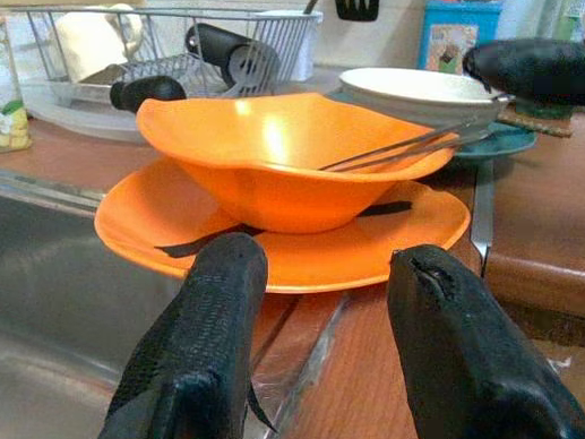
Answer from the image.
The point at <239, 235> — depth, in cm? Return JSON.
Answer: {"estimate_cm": 10.2}
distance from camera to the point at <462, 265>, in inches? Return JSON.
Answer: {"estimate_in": 3.4}
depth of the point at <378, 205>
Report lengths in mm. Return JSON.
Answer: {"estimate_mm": 327}
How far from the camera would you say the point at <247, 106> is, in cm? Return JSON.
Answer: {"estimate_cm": 36.0}
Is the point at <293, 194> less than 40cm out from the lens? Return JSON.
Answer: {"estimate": true}
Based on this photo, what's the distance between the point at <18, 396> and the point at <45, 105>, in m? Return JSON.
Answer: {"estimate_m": 0.304}
